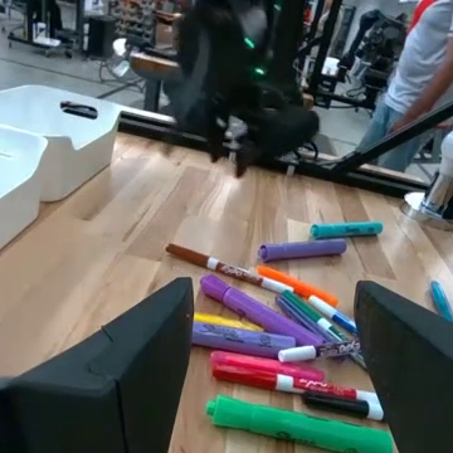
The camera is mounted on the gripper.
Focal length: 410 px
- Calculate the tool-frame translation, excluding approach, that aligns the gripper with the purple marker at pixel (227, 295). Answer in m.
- Shift 0.027 metres left and 0.123 metres down.
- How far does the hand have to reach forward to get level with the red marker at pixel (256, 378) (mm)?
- 139 millimetres more.
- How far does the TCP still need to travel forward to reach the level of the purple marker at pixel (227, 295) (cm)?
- Something like 22.6 centimetres.
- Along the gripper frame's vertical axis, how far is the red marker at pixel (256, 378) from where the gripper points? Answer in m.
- Shift 0.142 metres down.
